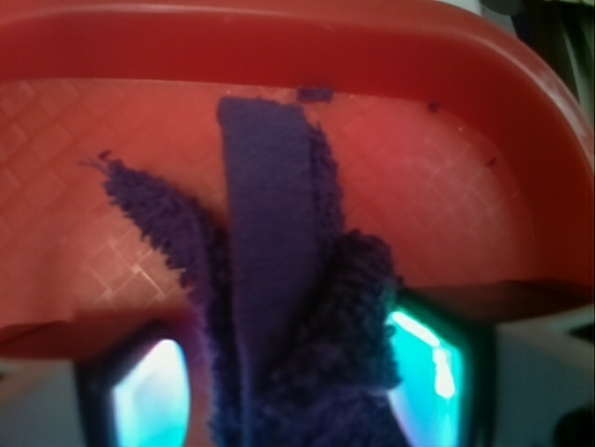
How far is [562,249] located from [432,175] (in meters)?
0.038

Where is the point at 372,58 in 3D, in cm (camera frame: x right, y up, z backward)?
(2.0, 3.7, -6.6)

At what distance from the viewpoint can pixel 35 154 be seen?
0.219ft

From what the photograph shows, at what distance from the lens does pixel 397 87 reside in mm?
72

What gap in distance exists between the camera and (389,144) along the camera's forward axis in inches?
2.92

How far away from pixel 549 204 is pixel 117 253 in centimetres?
10.4

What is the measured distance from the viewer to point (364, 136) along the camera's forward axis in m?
0.074

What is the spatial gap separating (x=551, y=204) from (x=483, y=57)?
1.58 inches

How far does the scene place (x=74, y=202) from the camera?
2.63 inches

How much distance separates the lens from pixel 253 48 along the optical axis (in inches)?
2.53

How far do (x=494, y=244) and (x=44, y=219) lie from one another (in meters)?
0.108

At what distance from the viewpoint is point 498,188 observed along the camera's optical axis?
0.076m

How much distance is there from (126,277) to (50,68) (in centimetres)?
5.2

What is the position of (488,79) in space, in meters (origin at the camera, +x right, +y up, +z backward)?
(0.047, 0.034, -0.066)

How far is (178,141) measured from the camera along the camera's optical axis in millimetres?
70

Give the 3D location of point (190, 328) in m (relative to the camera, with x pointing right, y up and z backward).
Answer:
(-0.020, -0.021, -0.064)

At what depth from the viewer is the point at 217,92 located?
0.071m
